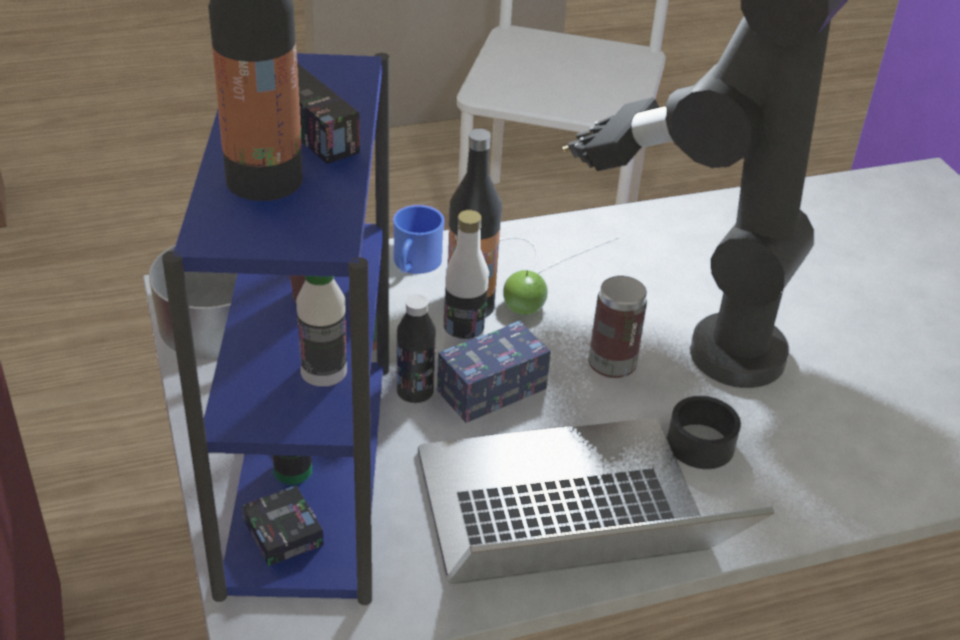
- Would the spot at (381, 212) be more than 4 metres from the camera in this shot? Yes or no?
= no
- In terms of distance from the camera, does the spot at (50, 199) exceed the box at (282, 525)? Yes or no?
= yes
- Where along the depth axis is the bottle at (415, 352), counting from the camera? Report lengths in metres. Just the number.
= 1.64
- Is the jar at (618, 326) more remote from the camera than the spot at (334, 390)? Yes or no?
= yes
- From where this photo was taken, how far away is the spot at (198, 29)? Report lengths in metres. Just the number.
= 3.98
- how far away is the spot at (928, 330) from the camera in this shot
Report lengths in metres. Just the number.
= 1.88
